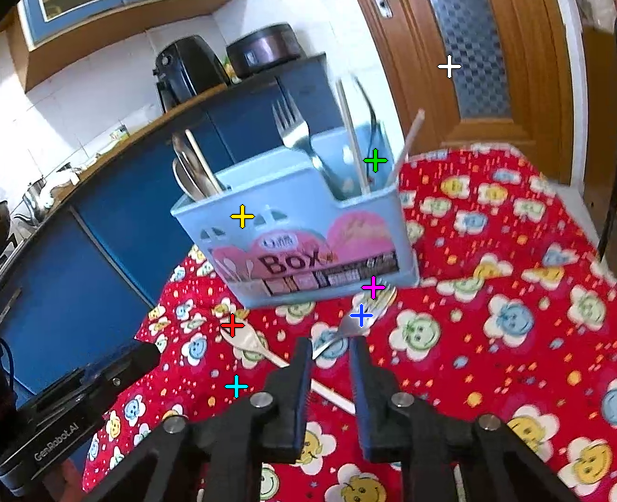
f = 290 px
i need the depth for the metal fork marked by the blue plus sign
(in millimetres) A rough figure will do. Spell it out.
two hundred thirty-three millimetres

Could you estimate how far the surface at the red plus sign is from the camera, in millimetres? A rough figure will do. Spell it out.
two hundred seventy-six millimetres

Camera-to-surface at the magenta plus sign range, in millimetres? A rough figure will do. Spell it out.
two hundred forty-six millimetres

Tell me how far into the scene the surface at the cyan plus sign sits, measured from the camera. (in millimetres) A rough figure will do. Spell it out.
two hundred thirty-three millimetres

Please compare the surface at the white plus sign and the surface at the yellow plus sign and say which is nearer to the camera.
the surface at the yellow plus sign

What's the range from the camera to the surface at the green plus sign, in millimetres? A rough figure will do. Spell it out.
two hundred twenty-seven millimetres

